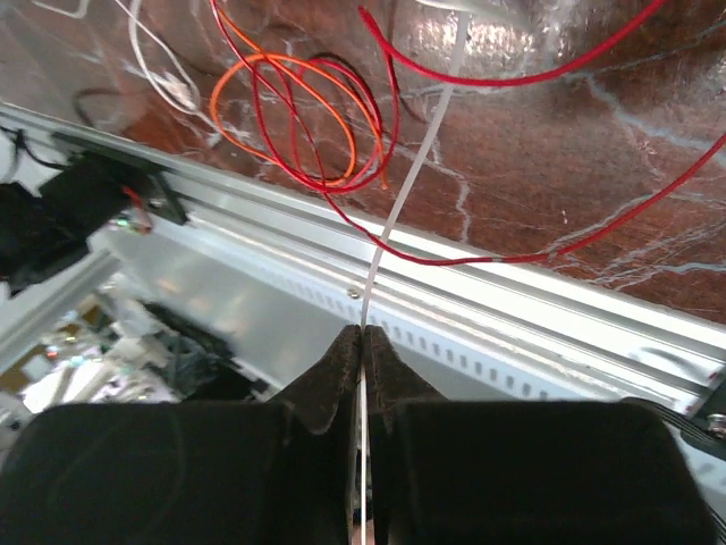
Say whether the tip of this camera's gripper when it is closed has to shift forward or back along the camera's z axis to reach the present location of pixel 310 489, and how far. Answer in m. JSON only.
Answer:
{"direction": "back", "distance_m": 0.100}

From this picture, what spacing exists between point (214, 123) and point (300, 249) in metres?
0.10

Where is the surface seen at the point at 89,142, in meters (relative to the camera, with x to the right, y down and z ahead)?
(-0.269, -0.130, 0.428)

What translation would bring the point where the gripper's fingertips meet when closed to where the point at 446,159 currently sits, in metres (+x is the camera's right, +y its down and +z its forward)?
(0.041, -0.069, 0.044)

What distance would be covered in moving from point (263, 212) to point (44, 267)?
21.1 cm

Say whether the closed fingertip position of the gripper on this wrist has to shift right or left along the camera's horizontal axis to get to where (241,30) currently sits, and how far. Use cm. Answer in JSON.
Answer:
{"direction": "left", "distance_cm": 5.4}

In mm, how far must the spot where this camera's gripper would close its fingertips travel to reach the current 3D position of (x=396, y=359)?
46

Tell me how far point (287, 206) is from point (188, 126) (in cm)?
8.8

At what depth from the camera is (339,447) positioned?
0.05m

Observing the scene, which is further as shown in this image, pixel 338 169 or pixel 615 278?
pixel 338 169

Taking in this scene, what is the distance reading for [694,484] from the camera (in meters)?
0.03

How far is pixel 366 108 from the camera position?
19.8cm

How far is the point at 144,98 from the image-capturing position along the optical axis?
312 millimetres

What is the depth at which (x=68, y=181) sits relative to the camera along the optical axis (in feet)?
1.32

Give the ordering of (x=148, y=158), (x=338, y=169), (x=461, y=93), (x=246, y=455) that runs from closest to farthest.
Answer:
(x=246, y=455) < (x=461, y=93) < (x=338, y=169) < (x=148, y=158)

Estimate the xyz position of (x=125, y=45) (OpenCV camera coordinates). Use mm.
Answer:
(-152, -145, 277)

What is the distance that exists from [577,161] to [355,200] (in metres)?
0.12

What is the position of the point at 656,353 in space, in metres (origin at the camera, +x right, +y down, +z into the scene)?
(0.132, 0.035, 0.201)

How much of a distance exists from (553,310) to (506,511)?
0.21 metres

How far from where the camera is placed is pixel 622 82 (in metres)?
0.13

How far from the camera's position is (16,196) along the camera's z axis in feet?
1.22

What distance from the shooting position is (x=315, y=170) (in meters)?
0.26

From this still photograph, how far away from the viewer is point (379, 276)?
295 mm

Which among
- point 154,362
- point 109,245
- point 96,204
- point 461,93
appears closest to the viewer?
point 461,93

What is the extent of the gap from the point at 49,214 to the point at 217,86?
248 millimetres

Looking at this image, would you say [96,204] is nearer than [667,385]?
No

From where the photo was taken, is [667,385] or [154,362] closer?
[667,385]
